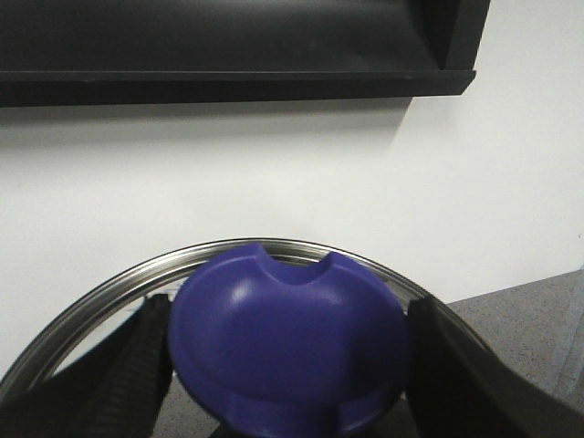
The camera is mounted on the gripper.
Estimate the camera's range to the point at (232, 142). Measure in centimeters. 41
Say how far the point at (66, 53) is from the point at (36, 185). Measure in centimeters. 12
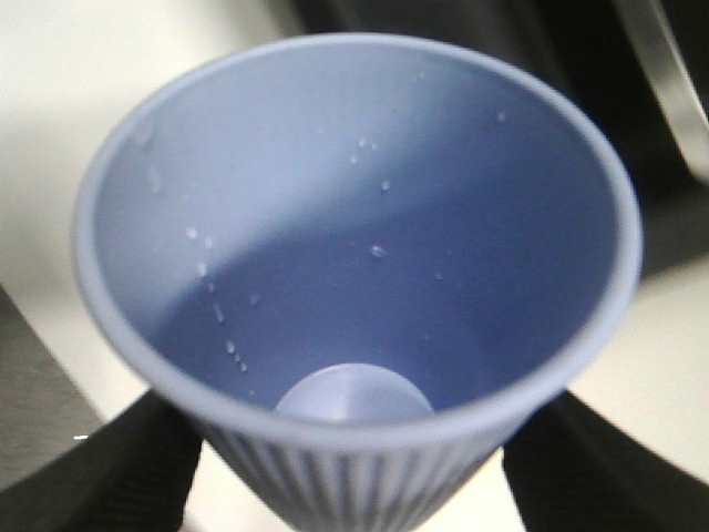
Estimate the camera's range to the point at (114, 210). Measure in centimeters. 8
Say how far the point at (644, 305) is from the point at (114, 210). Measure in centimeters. 37
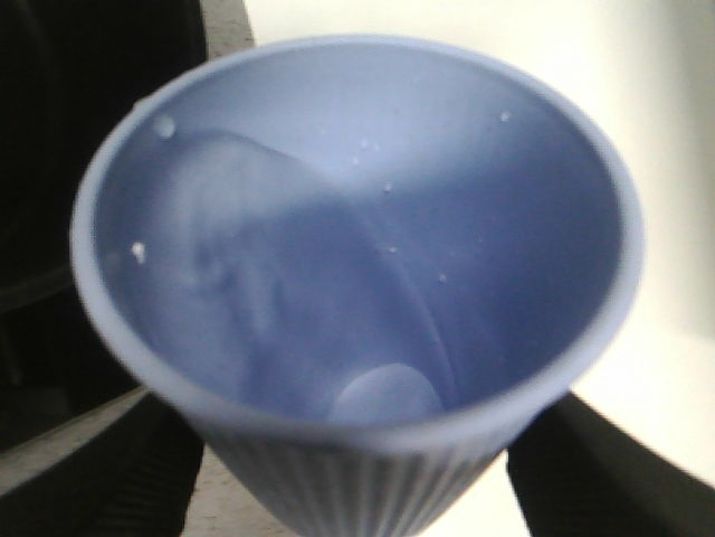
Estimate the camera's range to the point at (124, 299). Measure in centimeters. 8
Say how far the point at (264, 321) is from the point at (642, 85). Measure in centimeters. 27
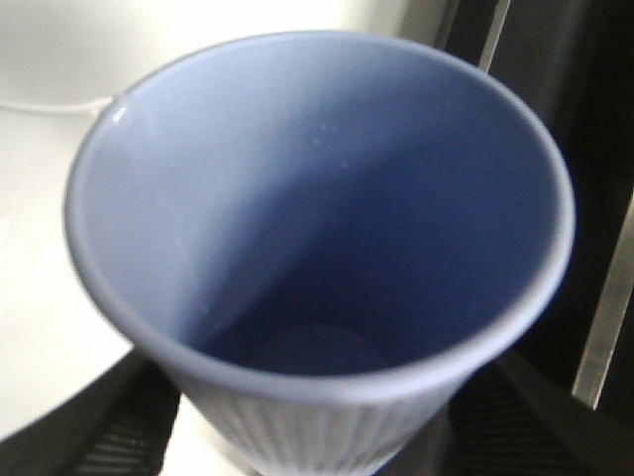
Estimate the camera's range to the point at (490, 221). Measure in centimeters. 10
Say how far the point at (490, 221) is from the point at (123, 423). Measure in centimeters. 8
